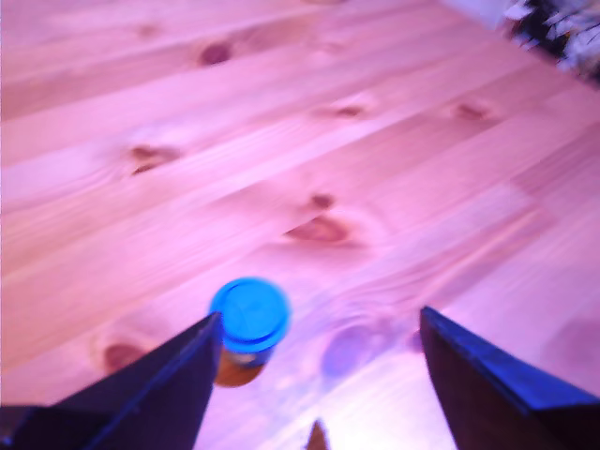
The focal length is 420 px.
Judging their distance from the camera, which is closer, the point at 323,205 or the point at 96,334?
the point at 96,334

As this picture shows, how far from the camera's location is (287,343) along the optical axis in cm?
22.2

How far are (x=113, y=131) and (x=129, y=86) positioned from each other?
0.190 feet

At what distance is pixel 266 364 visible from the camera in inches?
8.42

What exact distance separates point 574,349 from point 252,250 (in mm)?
190

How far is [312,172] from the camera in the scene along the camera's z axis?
305mm

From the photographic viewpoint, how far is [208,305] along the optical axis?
231 millimetres

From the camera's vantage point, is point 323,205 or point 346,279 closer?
point 346,279

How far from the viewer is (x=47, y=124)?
0.31 m

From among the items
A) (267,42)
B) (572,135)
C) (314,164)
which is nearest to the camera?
(314,164)

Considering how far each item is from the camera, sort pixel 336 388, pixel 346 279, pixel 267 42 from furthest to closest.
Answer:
1. pixel 267 42
2. pixel 346 279
3. pixel 336 388

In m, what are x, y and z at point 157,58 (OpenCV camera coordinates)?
(-0.129, -0.151, 0.378)

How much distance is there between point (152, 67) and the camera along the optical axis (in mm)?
368

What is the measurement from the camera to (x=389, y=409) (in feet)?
0.68

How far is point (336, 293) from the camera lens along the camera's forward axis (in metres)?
0.24

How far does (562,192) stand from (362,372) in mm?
217

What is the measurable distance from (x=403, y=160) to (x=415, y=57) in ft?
0.52

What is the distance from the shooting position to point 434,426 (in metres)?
0.20

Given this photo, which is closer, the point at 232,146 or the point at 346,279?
the point at 346,279

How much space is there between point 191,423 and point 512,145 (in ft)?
1.10

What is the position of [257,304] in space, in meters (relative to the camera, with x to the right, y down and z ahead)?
(-0.020, 0.034, 0.188)

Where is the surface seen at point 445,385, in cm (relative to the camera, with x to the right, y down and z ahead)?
(3.6, 4.0, 10.7)

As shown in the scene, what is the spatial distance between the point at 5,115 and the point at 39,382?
21.5cm
